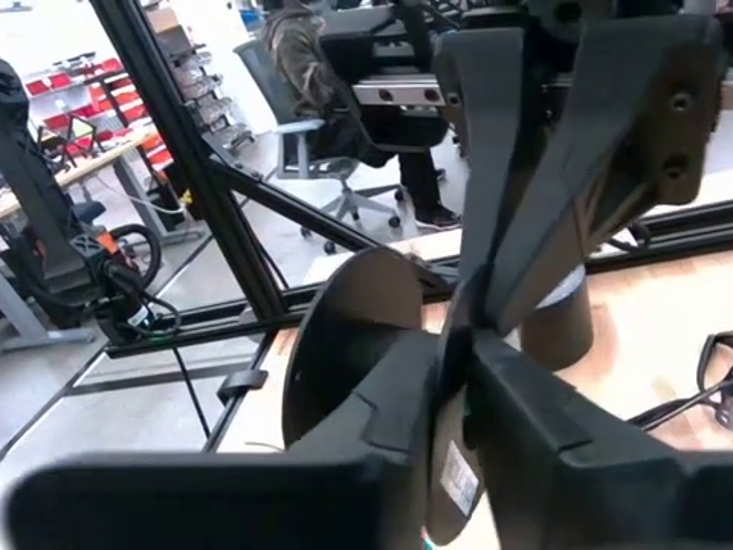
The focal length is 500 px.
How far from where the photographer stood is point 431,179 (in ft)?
8.313

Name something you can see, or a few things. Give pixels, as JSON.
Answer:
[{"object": "thin black cord", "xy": [727, 375]}]

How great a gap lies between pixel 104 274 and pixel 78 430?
6.064ft

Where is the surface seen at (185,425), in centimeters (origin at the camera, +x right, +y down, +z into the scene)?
(-69.4, 58.0, 194.6)

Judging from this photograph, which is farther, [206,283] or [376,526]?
[206,283]

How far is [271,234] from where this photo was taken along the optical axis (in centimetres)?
335.0

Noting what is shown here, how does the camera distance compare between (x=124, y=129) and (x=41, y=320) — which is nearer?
(x=41, y=320)

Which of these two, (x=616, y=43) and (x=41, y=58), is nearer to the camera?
(x=616, y=43)

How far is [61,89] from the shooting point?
406.2cm

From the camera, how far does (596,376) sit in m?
0.414

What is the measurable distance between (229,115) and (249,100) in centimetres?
27.6

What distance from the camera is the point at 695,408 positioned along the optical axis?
354mm

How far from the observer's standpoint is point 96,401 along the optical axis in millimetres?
2334

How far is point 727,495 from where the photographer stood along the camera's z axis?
3.3cm

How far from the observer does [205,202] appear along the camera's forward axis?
0.577m

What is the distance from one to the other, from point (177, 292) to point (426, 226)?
1.499 meters

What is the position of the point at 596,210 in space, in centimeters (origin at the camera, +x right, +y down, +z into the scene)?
(5.9, -1.7, 12.3)

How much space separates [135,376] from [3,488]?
62.1 centimetres
